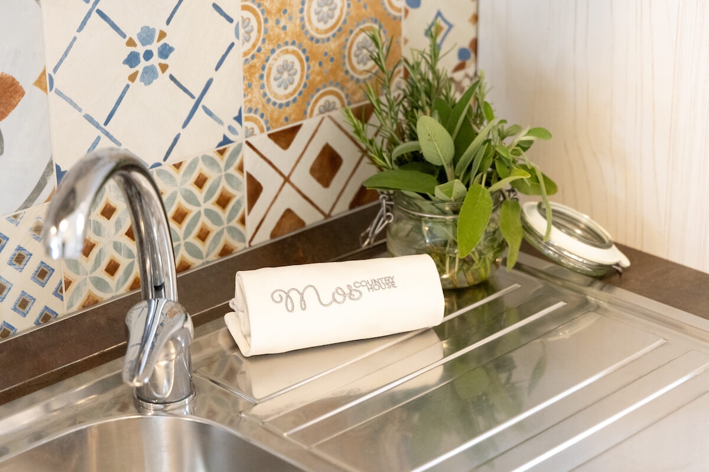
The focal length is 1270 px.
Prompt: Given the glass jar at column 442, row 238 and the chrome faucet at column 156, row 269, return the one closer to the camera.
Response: chrome faucet

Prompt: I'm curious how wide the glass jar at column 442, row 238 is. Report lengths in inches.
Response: 4.3

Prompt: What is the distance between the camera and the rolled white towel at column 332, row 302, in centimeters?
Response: 114.9

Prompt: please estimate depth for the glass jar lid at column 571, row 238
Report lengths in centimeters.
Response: 126.3

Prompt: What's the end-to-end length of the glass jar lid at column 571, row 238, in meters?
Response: 0.118

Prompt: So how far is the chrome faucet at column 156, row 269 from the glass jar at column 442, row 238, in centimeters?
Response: 29.9

